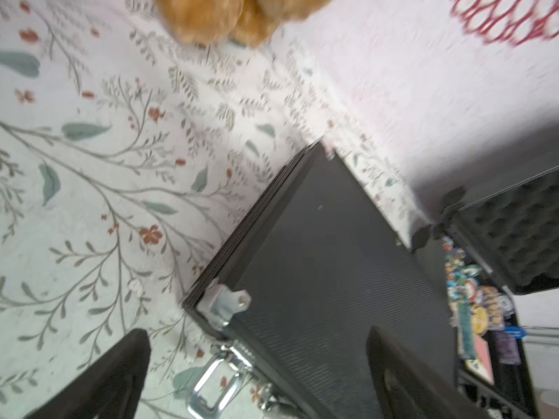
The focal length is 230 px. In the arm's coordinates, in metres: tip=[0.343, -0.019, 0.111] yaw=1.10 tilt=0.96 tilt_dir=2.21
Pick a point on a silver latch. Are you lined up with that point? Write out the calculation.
Silver latch: pixel (216, 380)
Spot straight below the gripper: (220, 329)
Gap right in the image ≈ 0.024 m
Gap up in the image ≈ -0.039 m
Image right, in the arm's axes = (cos(yaw), sin(yaw)) = (cos(1.10), sin(1.10)) = (0.454, 0.891)
Image up, in the arm's axes = (-sin(yaw), cos(yaw)) = (-0.891, 0.454)
Move = gap right × image right + gap up × image up = 0.024 × (0.454, 0.891) + (-0.039) × (-0.891, 0.454) = (0.046, 0.004) m
Goal = tip + move = (0.343, -0.019) + (0.046, 0.004) = (0.389, -0.015) m
Distance to move = √(0.046² + 0.004²) = 0.046 m
Lined up (within 0.02 m)? 0.046 ≥ 0.02, so no
